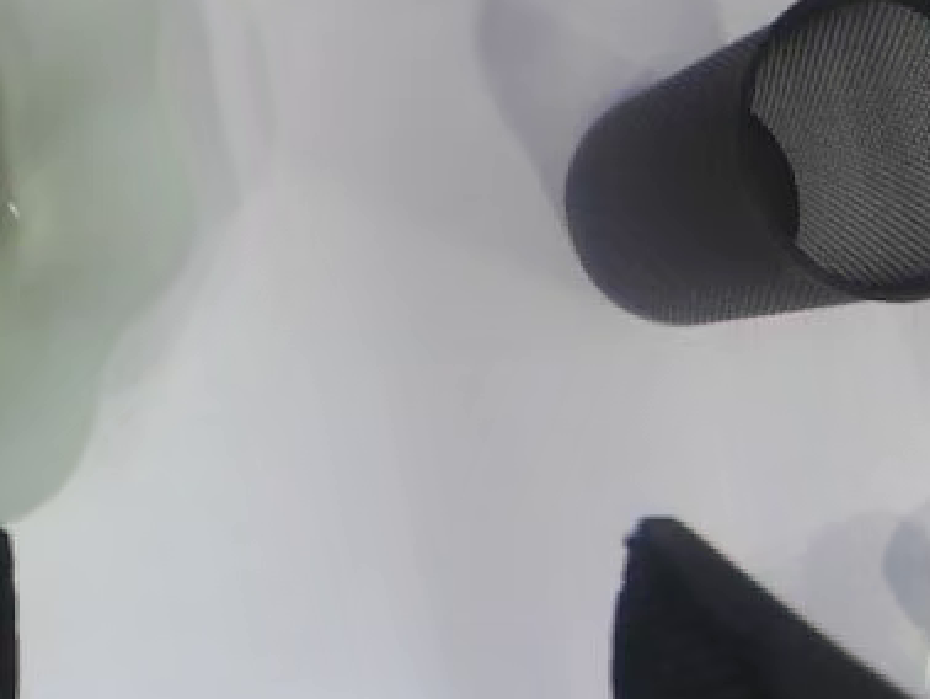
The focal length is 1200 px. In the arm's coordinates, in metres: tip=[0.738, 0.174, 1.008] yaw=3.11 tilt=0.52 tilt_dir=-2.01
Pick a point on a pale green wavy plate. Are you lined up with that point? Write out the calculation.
Pale green wavy plate: at (102, 225)
Going straight down, the gripper lands at: (120, 477)
Error right in the picture: about -0.009 m
Error up in the picture: about 0.069 m
Picture right, in the arm's axes = (cos(yaw), sin(yaw)) = (cos(3.11), sin(3.11)) = (-1.000, 0.032)
Picture up, in the arm's axes = (-sin(yaw), cos(yaw)) = (-0.032, -1.000)
Move = error right * picture right + error up * picture up = -0.009 * (-1.000, 0.032) + 0.069 * (-0.032, -1.000) = (0.007, -0.069) m
Target = tip + move = (0.738, 0.174) + (0.007, -0.069) = (0.745, 0.105) m
Length of the move = sqrt(0.007^2 + (-0.069)^2) = 0.069 m
Lined up (within 0.02 m)? 0.069 >= 0.02, so no
